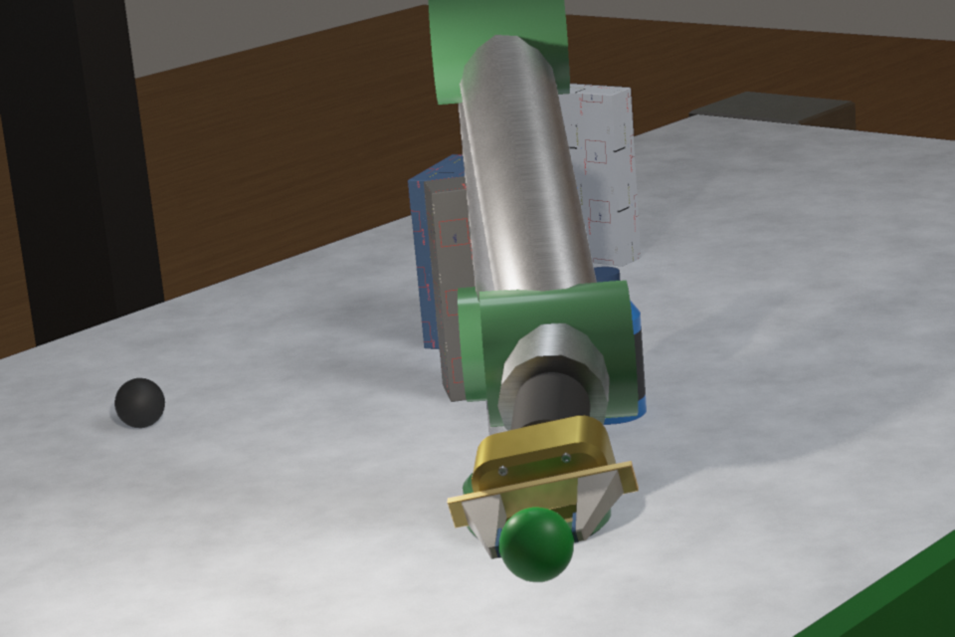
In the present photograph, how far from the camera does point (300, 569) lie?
4.982 feet

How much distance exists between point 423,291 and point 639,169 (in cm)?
65.9

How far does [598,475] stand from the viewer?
3.636 feet

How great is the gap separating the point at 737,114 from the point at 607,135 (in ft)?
3.898

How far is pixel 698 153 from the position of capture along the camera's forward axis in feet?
8.514

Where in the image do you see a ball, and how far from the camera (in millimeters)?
(536,544), 1053 millimeters

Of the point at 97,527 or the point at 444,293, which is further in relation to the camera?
the point at 444,293

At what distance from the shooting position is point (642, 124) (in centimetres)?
593.9

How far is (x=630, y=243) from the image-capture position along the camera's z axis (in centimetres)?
217.1

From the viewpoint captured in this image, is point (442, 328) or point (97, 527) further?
point (442, 328)

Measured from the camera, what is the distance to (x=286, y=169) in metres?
5.784

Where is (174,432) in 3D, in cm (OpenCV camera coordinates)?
(-25.5, 9.6, 181.1)

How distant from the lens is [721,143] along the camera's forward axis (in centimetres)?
263.4

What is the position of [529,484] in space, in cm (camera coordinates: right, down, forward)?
(2.7, 8.6, 111.8)

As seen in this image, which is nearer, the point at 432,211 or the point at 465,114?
the point at 465,114

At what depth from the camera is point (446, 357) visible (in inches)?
71.46

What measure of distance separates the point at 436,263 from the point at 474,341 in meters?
0.322

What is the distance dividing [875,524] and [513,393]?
0.403m
